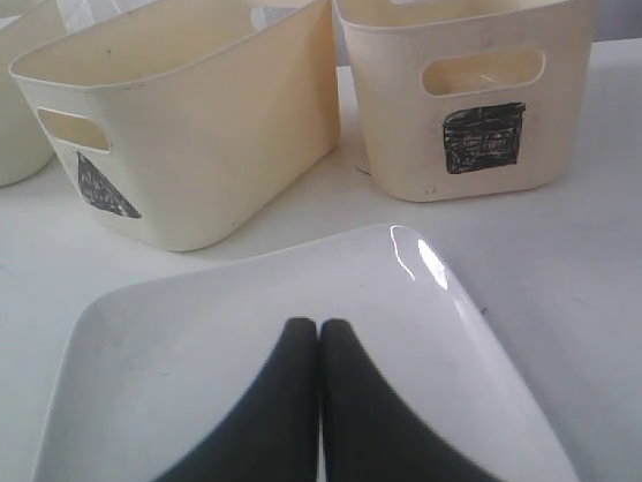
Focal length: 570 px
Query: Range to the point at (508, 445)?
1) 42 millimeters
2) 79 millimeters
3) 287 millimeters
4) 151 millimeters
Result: 3) 287 millimeters
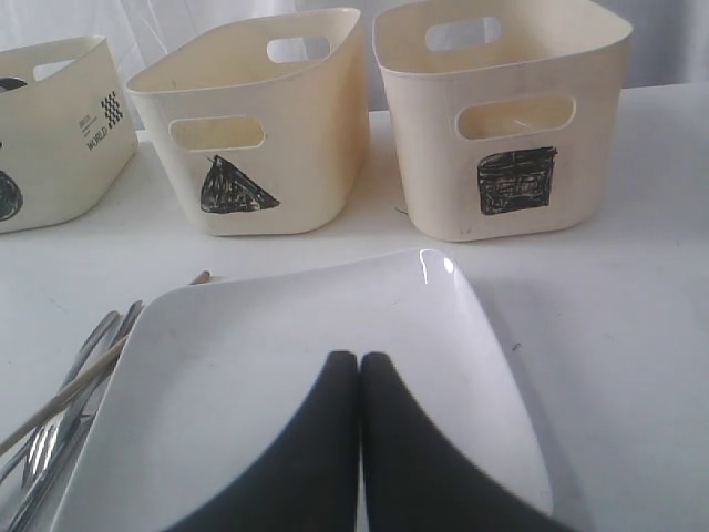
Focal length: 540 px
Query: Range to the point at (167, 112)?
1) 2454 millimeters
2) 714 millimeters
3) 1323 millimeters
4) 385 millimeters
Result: 4) 385 millimeters
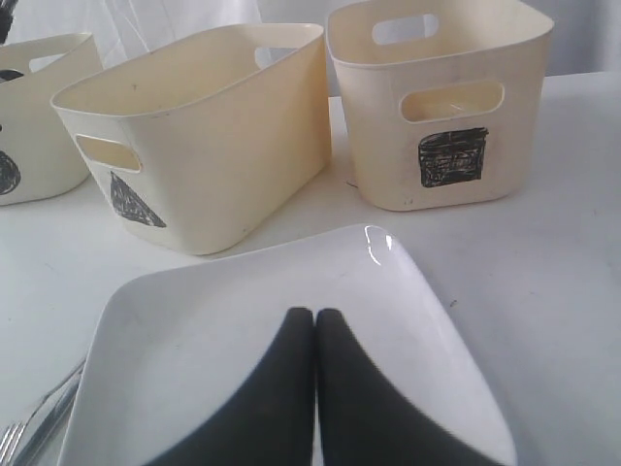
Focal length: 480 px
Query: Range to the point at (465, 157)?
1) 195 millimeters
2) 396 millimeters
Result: 2) 396 millimeters
